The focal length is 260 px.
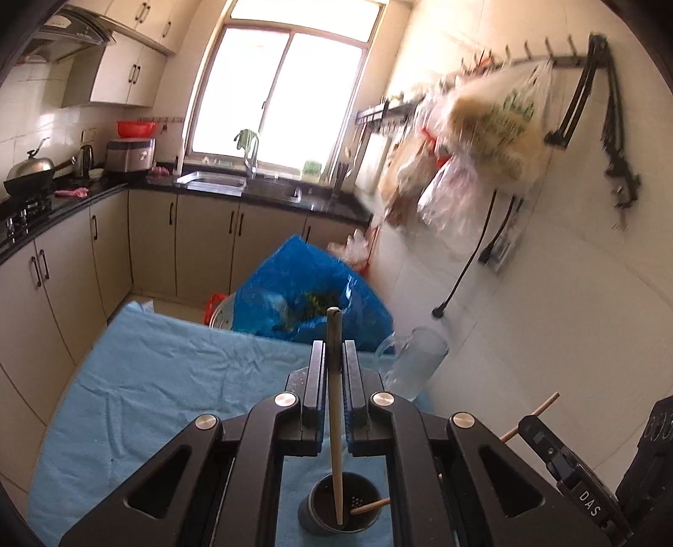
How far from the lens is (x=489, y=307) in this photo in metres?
0.511

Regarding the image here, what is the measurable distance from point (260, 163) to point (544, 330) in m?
1.901

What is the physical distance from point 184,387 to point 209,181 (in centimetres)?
135.9

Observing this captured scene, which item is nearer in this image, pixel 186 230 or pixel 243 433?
pixel 243 433

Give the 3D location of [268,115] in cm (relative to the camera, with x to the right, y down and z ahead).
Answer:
(-47.5, -120.6, 155.1)

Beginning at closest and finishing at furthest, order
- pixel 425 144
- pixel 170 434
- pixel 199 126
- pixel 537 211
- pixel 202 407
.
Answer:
pixel 170 434, pixel 202 407, pixel 537 211, pixel 425 144, pixel 199 126

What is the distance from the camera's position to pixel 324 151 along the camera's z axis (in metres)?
1.741

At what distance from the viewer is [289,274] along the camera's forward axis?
0.741 m

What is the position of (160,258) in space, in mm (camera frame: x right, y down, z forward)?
(-1056, -142, 1317)

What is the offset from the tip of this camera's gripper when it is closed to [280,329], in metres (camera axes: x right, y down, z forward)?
(-0.156, 0.105, 0.600)

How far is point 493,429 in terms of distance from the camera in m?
0.402

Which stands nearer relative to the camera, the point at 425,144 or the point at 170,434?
the point at 170,434

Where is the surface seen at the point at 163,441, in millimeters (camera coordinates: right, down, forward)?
(-251, 235, 264)

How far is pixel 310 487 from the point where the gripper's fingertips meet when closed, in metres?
0.308

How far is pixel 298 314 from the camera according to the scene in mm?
790

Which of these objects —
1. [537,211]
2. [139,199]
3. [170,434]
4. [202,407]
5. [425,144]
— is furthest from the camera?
[139,199]

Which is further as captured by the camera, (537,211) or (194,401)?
(537,211)

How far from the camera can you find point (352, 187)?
174.0cm

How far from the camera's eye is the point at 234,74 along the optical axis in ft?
4.396

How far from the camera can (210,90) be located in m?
1.370

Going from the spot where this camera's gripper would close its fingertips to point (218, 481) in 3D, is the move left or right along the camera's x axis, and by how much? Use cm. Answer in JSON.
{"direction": "left", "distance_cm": 3.2}

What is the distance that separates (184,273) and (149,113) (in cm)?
130.2

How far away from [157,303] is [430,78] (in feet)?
6.582

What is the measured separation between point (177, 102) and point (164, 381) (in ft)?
6.307

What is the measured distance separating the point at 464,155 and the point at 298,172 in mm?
1559

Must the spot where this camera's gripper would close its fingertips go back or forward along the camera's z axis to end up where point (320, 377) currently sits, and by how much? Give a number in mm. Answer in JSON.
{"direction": "back", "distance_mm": 38}

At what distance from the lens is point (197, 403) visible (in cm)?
34.7
